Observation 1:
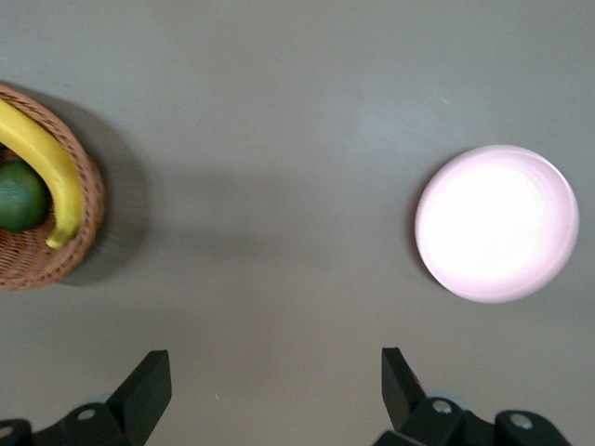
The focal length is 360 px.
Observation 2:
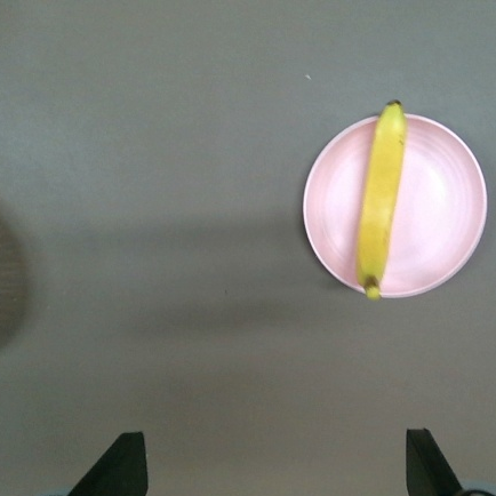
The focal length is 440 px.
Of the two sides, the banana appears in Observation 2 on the right.
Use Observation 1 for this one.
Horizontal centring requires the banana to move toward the right.
